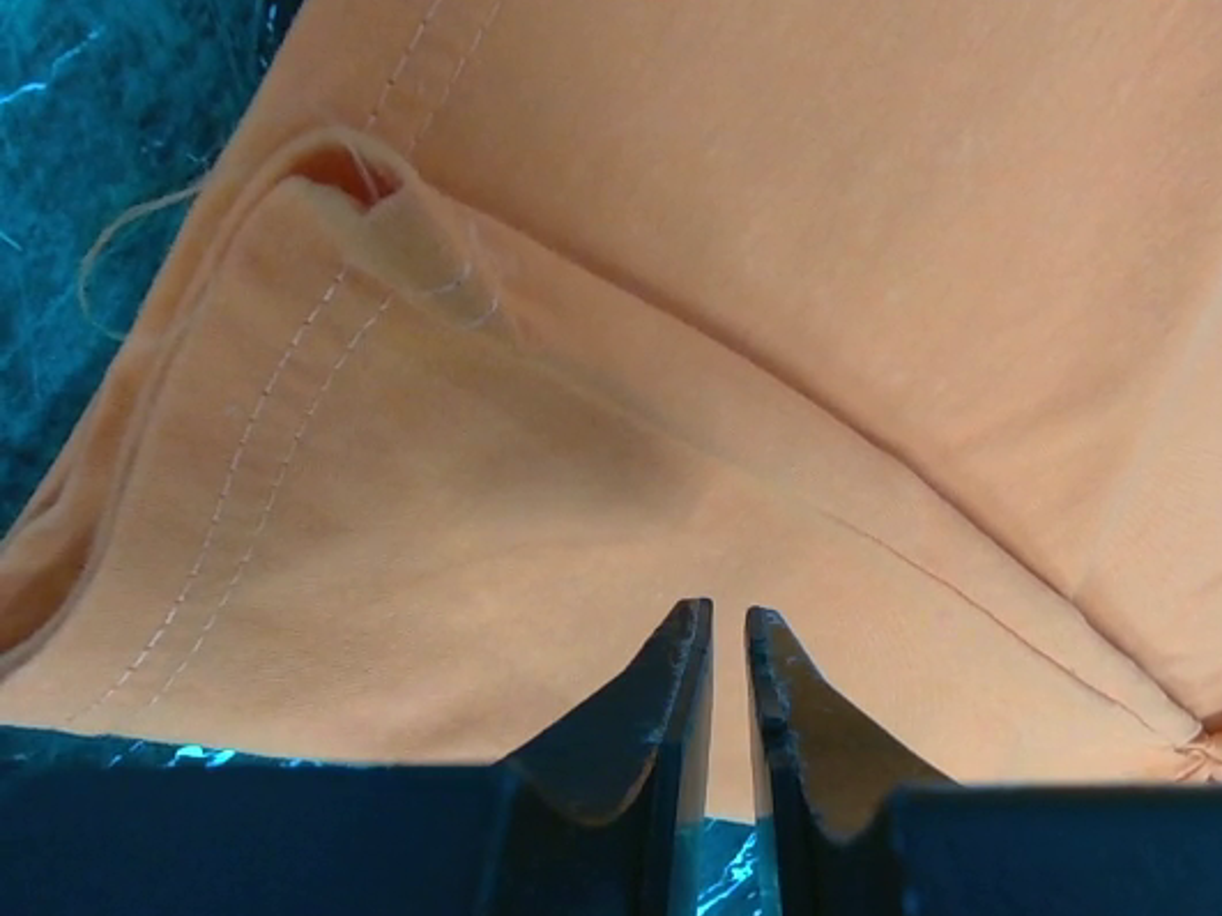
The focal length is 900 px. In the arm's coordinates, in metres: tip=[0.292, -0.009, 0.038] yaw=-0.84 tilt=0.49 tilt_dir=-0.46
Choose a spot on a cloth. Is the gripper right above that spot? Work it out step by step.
Cloth: at (983, 314)
Where the gripper would land: (667, 531)
Offset right in the image ≈ 0.066 m
Offset up in the image ≈ 0.031 m
Image right, in the arm's axes = (cos(yaw), sin(yaw)) = (cos(-0.84), sin(-0.84)) = (0.667, -0.745)
Image up, in the arm's axes = (-sin(yaw), cos(yaw)) = (0.745, 0.667)
Move = offset right × image right + offset up × image up = 0.066 × (0.667, -0.745) + 0.031 × (0.745, 0.667) = (0.067, -0.028) m
Target = tip + move = (0.292, -0.009) + (0.067, -0.028) = (0.359, -0.037) m
Length of the move = √(0.067² + (-0.028)²) = 0.073 m
Lined up (within 0.02 m)? 0.073 ≥ 0.02, so no
